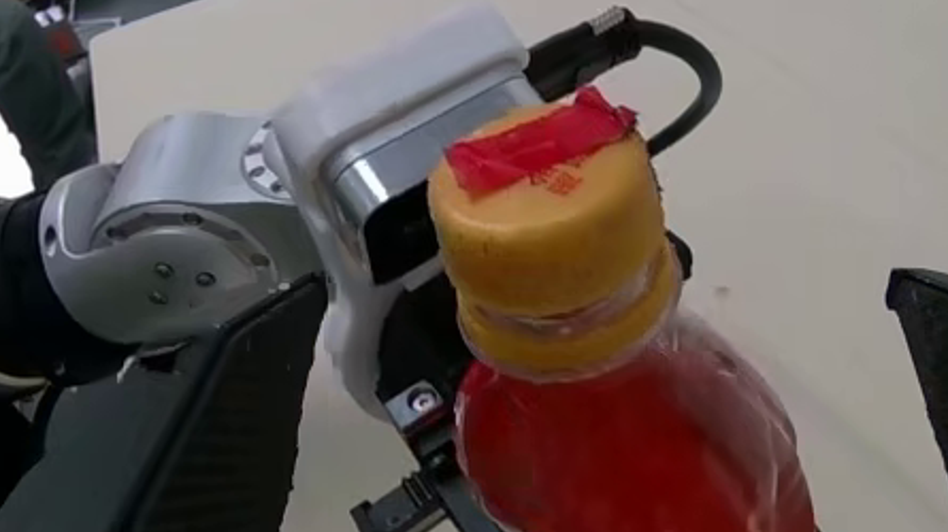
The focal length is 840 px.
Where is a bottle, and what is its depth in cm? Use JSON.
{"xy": [625, 443], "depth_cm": 11.2}
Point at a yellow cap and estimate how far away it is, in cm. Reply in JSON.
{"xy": [548, 245], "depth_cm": 8.9}
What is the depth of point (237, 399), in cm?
7.8
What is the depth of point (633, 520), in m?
0.116
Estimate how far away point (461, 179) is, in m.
0.097
